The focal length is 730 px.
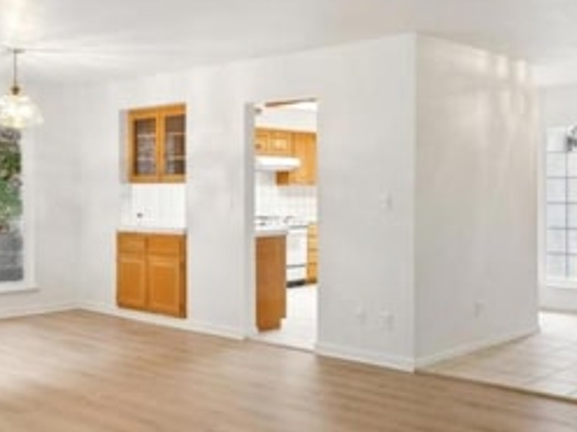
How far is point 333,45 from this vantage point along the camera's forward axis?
20.1ft

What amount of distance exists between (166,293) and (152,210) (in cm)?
128

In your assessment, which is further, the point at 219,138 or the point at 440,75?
the point at 219,138

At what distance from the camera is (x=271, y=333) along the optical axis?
24.0 ft

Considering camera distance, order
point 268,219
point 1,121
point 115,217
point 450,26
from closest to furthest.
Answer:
point 450,26, point 1,121, point 115,217, point 268,219

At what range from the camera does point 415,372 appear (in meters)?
5.50

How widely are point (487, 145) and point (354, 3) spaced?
2120mm

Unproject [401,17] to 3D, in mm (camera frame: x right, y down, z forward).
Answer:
(809, -1406, 5082)

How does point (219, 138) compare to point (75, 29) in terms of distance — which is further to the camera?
point (219, 138)

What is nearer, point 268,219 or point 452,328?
point 452,328

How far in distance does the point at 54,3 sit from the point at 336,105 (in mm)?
2276

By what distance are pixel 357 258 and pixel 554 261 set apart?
11.8 feet

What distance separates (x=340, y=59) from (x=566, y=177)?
373 centimetres

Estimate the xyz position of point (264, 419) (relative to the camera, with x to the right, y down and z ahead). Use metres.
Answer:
(-0.12, 1.23, 4.54)

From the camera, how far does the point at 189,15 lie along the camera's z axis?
5.24 m

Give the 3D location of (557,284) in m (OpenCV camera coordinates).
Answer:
(3.21, 0.82, 8.36)

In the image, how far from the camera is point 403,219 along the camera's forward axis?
5663mm

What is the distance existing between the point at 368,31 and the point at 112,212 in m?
4.20

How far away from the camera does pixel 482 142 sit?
6.18m

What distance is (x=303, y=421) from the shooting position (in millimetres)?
4450

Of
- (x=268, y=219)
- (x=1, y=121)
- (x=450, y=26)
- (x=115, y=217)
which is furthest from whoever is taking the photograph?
(x=268, y=219)

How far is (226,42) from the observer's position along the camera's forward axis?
6.16 m

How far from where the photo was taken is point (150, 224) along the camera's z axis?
8704 mm
